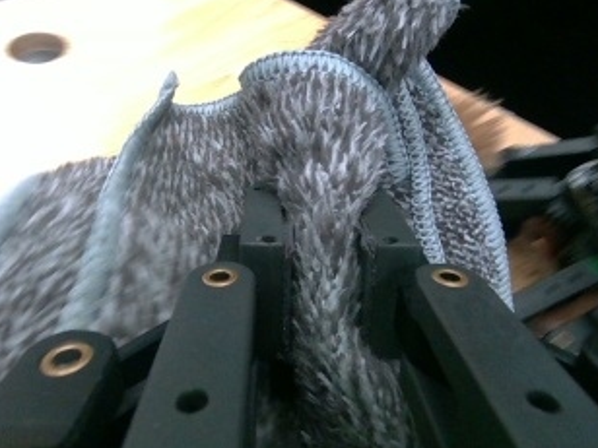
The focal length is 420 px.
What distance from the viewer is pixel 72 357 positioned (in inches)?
2.43

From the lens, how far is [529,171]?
195 millimetres

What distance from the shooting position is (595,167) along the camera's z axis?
176 millimetres

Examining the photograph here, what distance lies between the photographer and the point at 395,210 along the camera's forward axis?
0.321ft

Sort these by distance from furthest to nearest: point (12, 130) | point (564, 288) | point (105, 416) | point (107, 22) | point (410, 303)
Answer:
point (107, 22)
point (12, 130)
point (564, 288)
point (410, 303)
point (105, 416)

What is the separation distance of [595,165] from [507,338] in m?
0.154

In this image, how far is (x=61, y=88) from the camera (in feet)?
1.046

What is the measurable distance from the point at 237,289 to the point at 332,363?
1.00 inches

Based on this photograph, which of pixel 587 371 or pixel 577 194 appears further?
pixel 577 194

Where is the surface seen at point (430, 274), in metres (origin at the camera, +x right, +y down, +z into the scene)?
(0.024, 0.009, 0.078)

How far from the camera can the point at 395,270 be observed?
8.4 centimetres

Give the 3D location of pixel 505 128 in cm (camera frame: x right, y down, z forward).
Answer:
(18.1, -8.4, 37.4)

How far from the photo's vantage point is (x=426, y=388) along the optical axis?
7.2 centimetres

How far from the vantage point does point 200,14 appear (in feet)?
1.374

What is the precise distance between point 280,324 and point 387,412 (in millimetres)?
26

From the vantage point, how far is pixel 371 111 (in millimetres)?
106

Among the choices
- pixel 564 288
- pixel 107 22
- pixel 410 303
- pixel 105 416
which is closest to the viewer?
pixel 105 416

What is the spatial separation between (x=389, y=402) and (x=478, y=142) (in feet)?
1.053

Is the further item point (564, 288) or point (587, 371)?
point (564, 288)

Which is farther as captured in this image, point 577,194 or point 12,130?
point 12,130

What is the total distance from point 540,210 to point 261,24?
34.0 cm

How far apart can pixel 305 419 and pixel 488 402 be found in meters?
0.046

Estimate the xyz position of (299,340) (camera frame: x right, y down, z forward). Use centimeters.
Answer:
(0.0, 2.4, 8.7)
